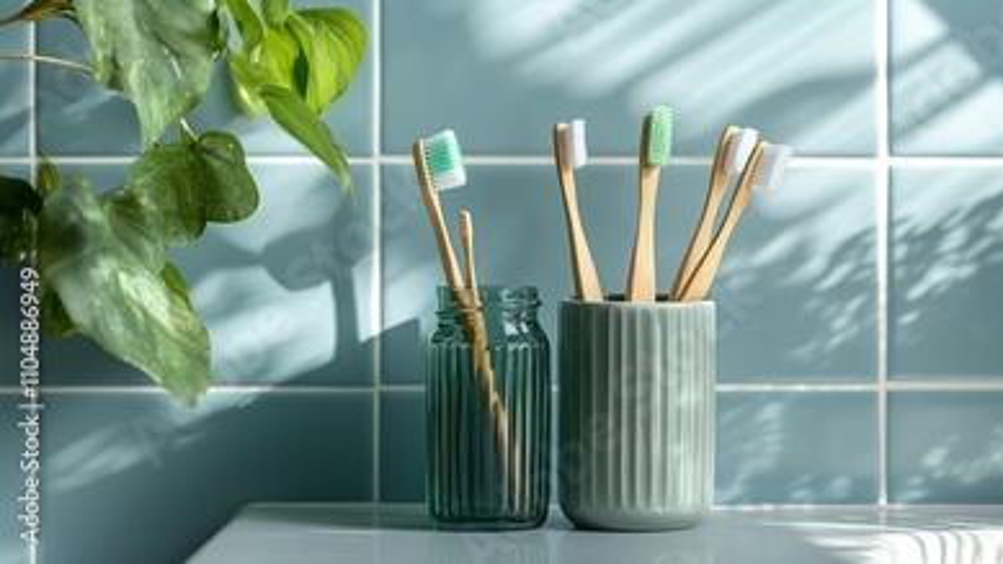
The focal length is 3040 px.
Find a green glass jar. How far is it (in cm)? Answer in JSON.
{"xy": [488, 413], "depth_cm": 143.4}
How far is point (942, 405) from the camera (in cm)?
153.4
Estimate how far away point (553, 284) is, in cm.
152.1
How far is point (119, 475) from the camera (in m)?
1.521
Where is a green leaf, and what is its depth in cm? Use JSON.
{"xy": [119, 294], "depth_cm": 131.4}
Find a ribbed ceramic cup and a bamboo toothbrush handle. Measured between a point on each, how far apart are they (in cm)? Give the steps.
Ribbed ceramic cup: pixel (638, 413), depth ≈ 142.2 cm
Bamboo toothbrush handle: pixel (486, 361), depth ≈ 143.4 cm
Difference in the image plane ≈ 7.6 cm
Depth difference = 143.4 - 142.2 = 1.2 cm
Distance = sqrt(difference in the image plane^2 + depth difference^2) = sqrt(7.6^2 + 1.2^2) = 7.7 cm
